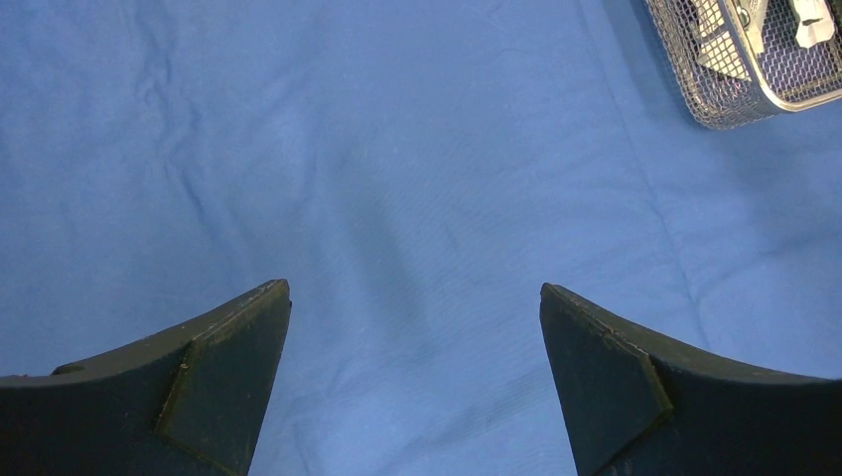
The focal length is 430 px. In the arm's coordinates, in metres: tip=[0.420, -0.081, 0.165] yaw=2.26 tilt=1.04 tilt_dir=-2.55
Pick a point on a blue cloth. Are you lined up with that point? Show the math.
Blue cloth: at (422, 156)
Spot straight below the gripper: (382, 300)
Error right in the picture ≈ 0.026 m
Error up in the picture ≈ 0.101 m
Picture right, in the arm's axes = (cos(yaw), sin(yaw)) = (cos(2.26), sin(2.26)) = (-0.636, 0.772)
Picture up, in the arm's axes = (-sin(yaw), cos(yaw)) = (-0.772, -0.636)
Move = error right × picture right + error up × picture up = 0.026 × (-0.636, 0.772) + 0.101 × (-0.772, -0.636) = (-0.095, -0.044) m
Goal = tip + move = (0.420, -0.081) + (-0.095, -0.044) = (0.325, -0.125) m
Length of the move = √((-0.095)² + (-0.044)²) = 0.105 m
Lined up (within 0.02 m)? 0.105 ≥ 0.02, so no
